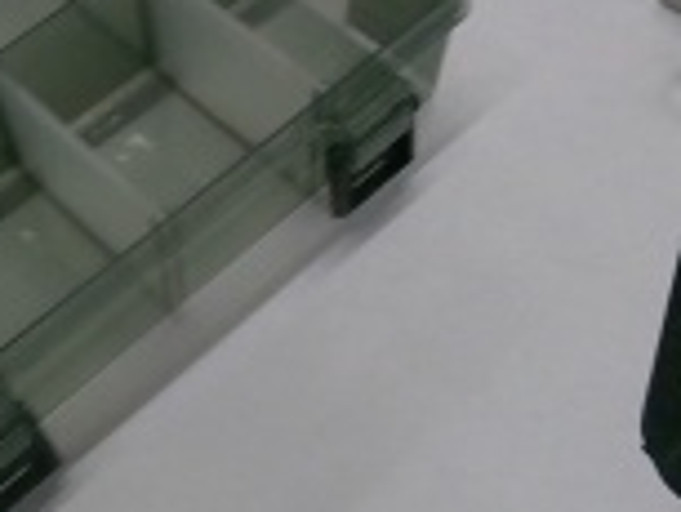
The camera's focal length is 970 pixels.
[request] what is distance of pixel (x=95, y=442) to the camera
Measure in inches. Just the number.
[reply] 9
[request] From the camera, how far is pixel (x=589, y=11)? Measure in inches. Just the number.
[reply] 12
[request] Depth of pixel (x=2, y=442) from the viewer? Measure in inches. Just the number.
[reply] 7
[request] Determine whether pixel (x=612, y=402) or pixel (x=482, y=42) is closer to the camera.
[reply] pixel (x=612, y=402)
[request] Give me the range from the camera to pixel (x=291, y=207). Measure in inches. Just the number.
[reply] 10
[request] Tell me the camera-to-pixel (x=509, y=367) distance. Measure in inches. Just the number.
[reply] 9
